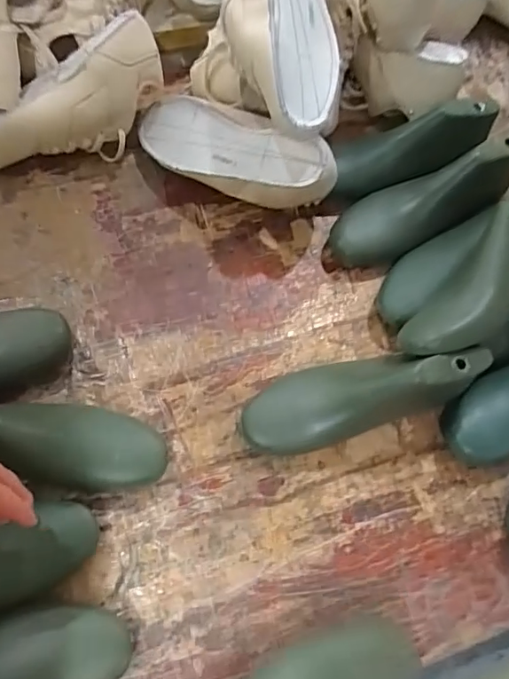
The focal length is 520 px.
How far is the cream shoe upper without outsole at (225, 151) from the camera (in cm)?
63.2
